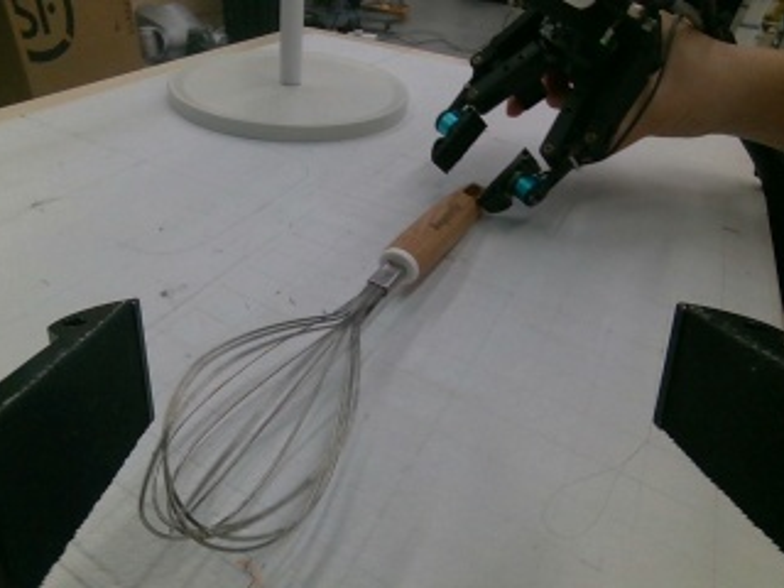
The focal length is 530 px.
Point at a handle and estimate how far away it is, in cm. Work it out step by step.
Location: (427, 238)
Edge pixels: (421, 216), (453, 247)
Size in pixels = √((453 - 421)² + (247 - 216)²) = 45 px
Actual size ≈ 2.3 cm
Distance from the camera = focal length × actual size / size in pixels = 530 × 2.3 / 45 = 27.1 cm
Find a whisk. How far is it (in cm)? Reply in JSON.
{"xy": [258, 417], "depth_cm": 19.6}
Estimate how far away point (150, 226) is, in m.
0.292
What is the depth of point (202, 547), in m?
0.157
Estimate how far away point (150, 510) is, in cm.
16.4
